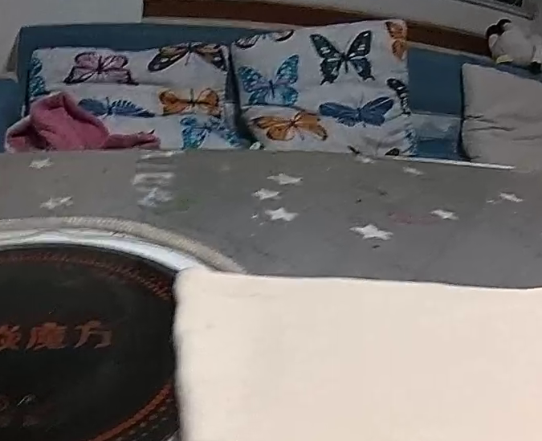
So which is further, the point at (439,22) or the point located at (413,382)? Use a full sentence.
As for the point at (439,22) and the point located at (413,382), the farther away is the point at (439,22).
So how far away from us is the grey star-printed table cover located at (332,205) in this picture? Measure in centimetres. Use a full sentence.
By my estimate, the grey star-printed table cover located at (332,205) is 50.6 cm from the camera.
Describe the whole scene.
In the foreground, a plain cream item lies beside a round black object with reddish Chinese characters, on a grey surface printed with white stars. Behind it is a blue sofa with two butterfly-print cushions, a pink cloth and a plain pale cushion. Part of a plush-looking object is visible at the top right.
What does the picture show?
A table with a grey star-printed cover holds a round black item and a plain cream item, with a blue sofa and cushions behind it.
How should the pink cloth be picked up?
Pinch a raised fold of the cloth and lift it gently.
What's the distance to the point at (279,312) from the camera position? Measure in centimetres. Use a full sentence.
By my estimate, the point at (279,312) is 31.9 cm from the camera.
